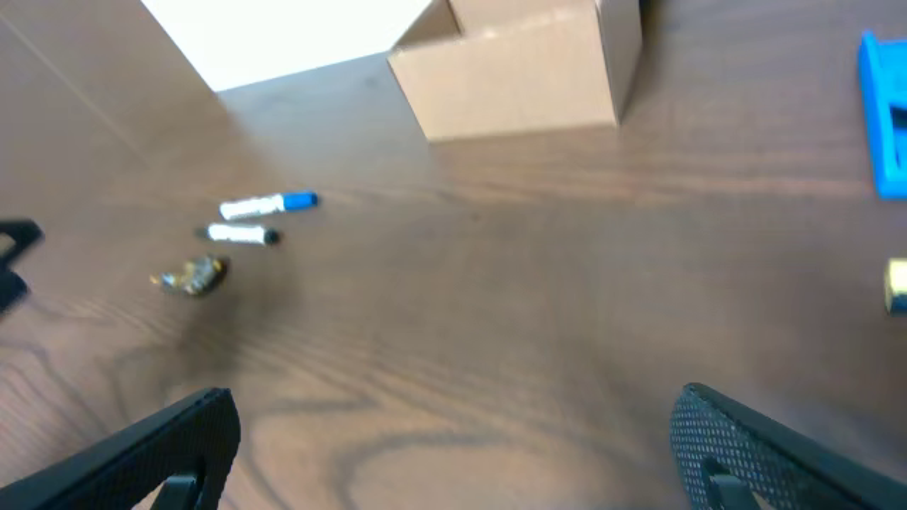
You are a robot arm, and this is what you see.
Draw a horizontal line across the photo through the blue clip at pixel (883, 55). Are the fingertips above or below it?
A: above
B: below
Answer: B
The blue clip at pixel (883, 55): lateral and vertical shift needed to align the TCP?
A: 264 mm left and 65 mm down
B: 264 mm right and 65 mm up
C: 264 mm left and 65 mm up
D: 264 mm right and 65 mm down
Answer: B
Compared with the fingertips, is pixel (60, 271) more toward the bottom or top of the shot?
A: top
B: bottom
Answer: A
